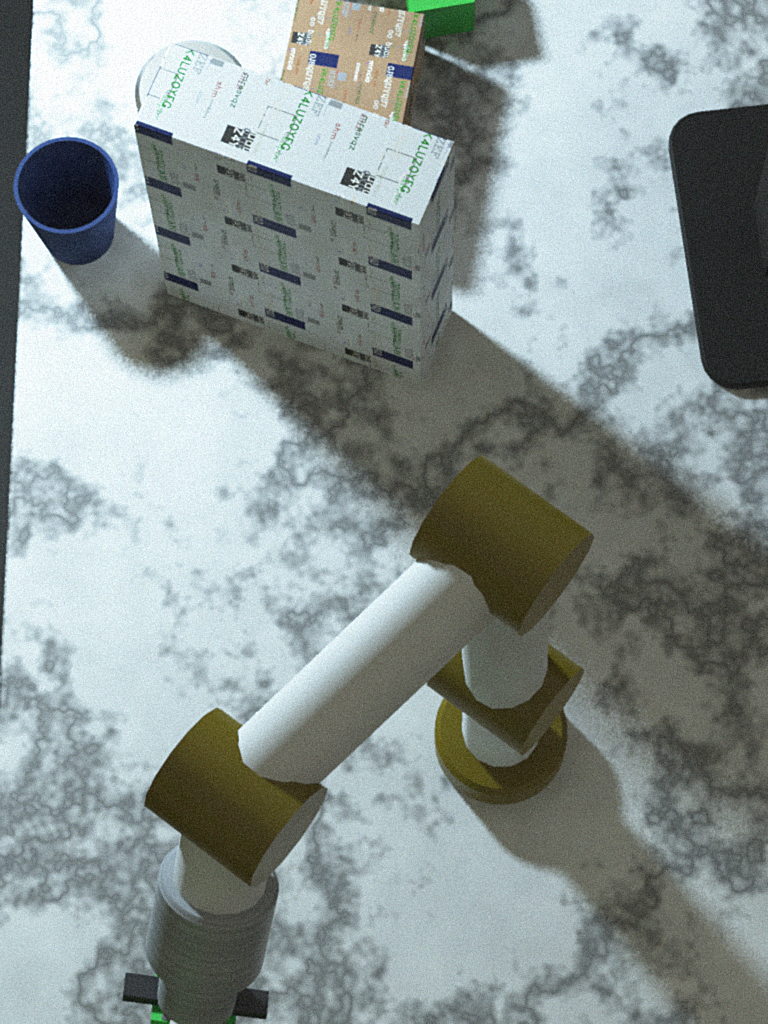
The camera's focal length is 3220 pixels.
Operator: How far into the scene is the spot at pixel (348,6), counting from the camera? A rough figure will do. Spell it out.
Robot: Eight feet.
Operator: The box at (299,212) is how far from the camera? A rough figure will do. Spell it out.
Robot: Seven feet.
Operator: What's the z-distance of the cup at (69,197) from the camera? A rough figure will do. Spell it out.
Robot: Eight feet.
